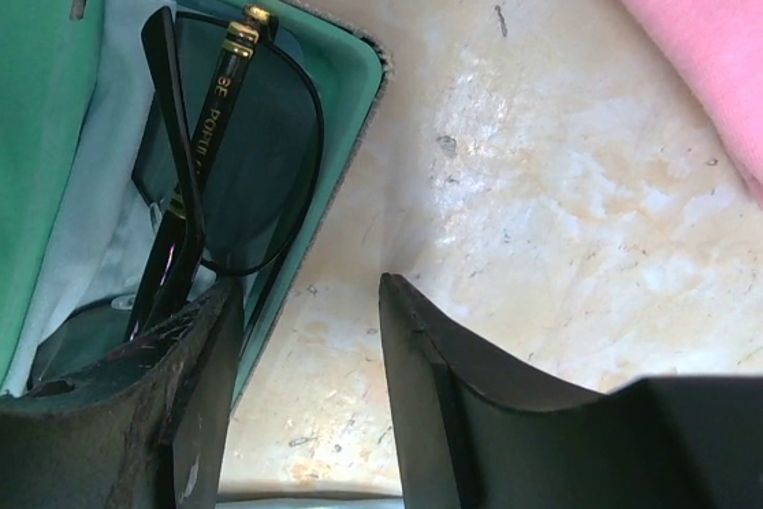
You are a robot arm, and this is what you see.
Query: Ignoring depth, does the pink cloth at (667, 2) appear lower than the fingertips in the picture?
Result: no
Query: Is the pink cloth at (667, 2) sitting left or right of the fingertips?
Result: right
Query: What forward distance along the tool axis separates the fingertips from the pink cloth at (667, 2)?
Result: 19 millimeters
